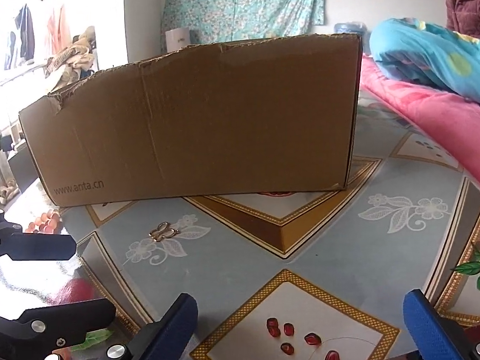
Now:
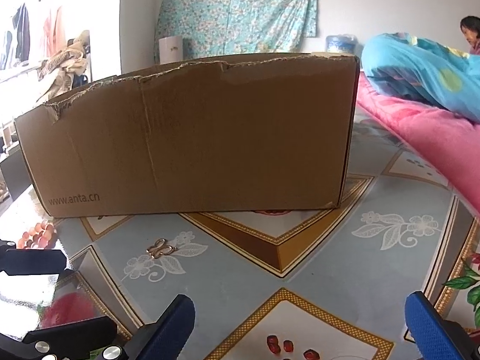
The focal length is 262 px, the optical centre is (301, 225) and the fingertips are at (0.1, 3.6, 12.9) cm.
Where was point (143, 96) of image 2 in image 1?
[143, 81]
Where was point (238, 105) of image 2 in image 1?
[240, 85]
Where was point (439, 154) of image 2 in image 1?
[449, 137]
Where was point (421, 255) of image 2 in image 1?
[430, 238]
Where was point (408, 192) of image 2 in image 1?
[417, 174]
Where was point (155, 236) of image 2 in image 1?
[157, 220]
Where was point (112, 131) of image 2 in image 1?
[114, 117]
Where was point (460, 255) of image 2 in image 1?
[470, 239]
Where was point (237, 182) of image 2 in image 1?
[240, 163]
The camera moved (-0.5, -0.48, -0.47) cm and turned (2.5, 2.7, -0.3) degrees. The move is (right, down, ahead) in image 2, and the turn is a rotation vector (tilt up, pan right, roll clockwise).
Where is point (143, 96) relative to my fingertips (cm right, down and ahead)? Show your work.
Match in image 1: (143, 81)
Lens distortion: too large to triangulate
Estimated depth ≈ 12.8 cm
Right of the camera ≈ -10.0 cm
Down from the camera ≈ -8.1 cm
From the fingertips = (right, down, depth) - fingertips = (-10.0, -8.1, 12.8) - (0.1, 3.6, 12.9) = (-10.1, -11.7, -0.1) cm
Between the fingers? no
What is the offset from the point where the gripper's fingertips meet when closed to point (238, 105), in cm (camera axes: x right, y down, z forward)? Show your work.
Match in image 1: (240, 85)
Lens distortion: too large to triangulate
Estimated depth ≈ 14.3 cm
Right of the camera ≈ -3.8 cm
Down from the camera ≈ -7.3 cm
From the fingertips = (right, down, depth) - fingertips = (-3.8, -7.3, 14.3) - (0.1, 3.6, 12.9) = (-3.9, -10.9, 1.4) cm
Between the fingers? no
